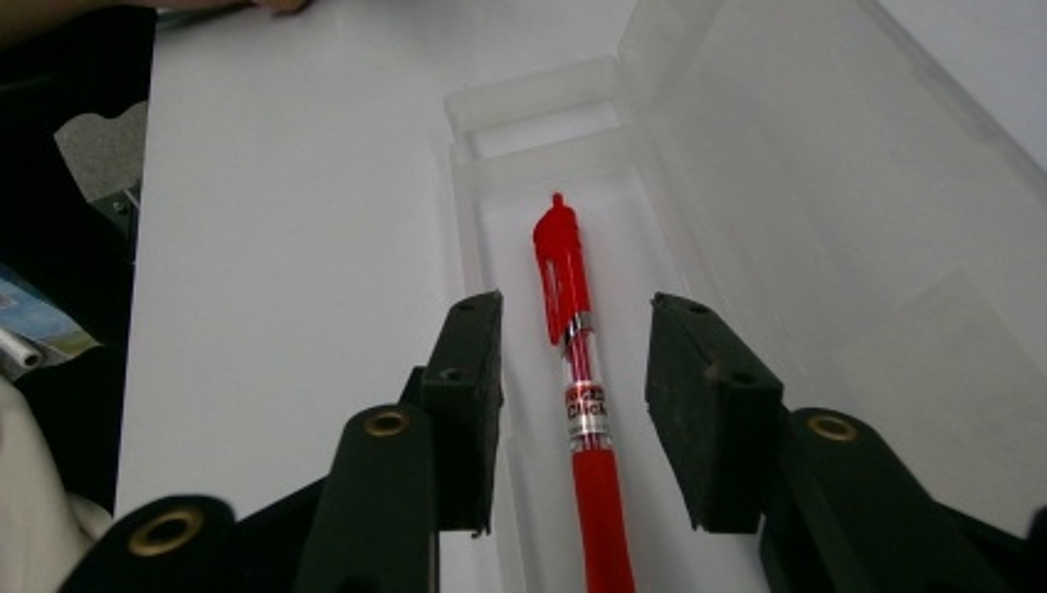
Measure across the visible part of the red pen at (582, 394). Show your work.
Actual size ≈ 1.1 cm
Endpoints: (565, 397), (604, 391)
Apparent size = √((604 - 565)² + (397 - 391)²) = 39 px
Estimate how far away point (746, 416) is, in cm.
7.1
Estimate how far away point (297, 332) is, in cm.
19.3
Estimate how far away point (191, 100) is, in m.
0.283
